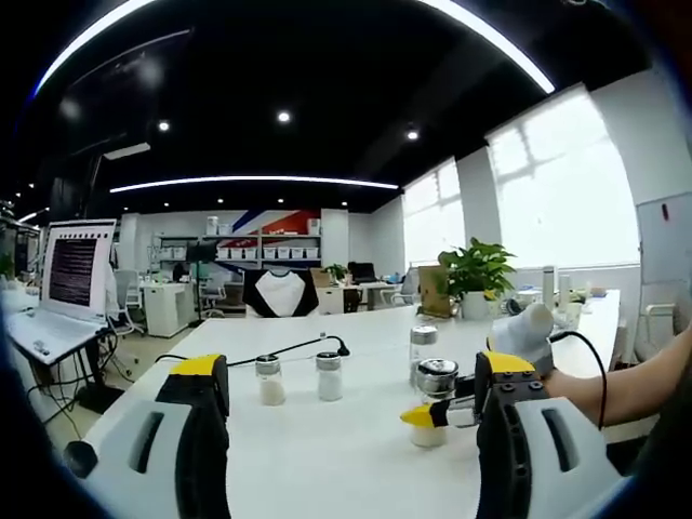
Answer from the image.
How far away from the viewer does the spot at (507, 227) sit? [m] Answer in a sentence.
By my estimate, the spot at (507, 227) is 2.22 meters from the camera.
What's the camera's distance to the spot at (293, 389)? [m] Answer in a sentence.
The distance from the camera to the spot at (293, 389) is 0.39 meters.
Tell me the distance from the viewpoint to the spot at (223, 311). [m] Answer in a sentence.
The range from the camera to the spot at (223, 311) is 4.09 meters.
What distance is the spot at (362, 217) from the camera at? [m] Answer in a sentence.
Seen from the camera, the spot at (362, 217) lies at a depth of 5.74 meters.
